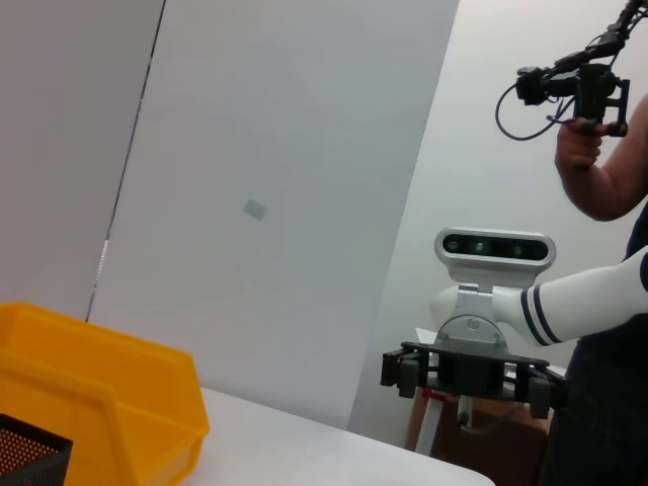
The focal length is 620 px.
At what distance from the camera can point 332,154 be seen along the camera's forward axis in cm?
81.2

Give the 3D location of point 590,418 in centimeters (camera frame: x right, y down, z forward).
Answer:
(44.2, 28.0, 100.9)

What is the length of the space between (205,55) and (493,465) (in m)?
1.901

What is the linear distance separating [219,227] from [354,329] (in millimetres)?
230

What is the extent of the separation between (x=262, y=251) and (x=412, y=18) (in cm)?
35.8

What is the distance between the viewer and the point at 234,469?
2.040ft

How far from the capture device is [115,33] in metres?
0.737

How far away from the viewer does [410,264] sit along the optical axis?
8.352 ft

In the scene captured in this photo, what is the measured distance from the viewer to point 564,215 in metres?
2.462

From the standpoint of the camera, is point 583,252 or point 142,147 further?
point 583,252

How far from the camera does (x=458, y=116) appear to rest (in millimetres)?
2478

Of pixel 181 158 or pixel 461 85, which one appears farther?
pixel 461 85

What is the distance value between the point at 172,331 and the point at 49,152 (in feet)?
0.977

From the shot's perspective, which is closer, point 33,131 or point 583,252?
point 33,131

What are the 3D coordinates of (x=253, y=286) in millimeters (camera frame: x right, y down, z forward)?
(-87, 55, 838)

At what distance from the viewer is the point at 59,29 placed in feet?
2.095

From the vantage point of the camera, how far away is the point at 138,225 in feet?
2.791
